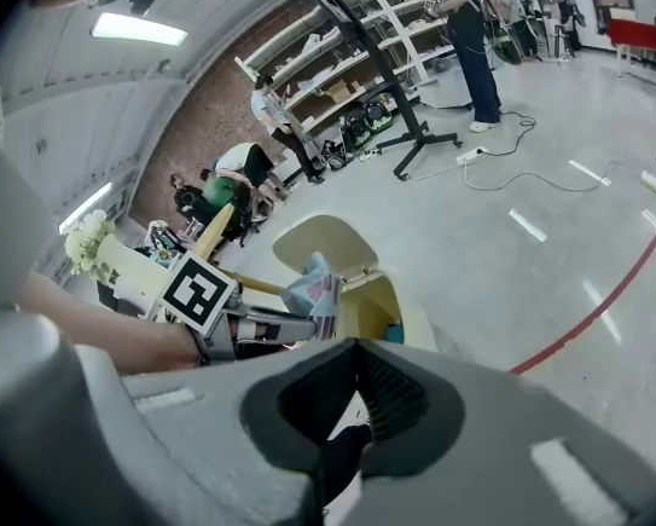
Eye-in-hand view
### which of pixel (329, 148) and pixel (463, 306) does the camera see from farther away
It's pixel (329, 148).

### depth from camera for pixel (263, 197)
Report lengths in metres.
Approximately 2.93 m.

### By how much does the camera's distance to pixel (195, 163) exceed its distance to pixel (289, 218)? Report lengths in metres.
It's 0.71 m farther away.

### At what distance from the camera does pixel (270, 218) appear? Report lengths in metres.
Somewhere near 2.80 m.

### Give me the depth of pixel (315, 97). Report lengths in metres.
The depth is 2.27 m.

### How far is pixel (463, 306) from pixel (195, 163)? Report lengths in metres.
About 4.44 m.

